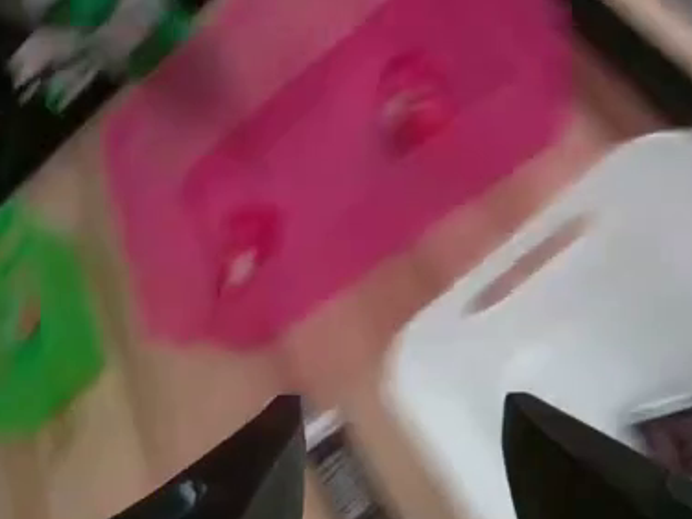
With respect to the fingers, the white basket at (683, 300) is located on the right.
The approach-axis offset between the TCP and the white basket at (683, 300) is 0.143 m.
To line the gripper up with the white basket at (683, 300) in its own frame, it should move 0.125 m to the right and 0.023 m down.
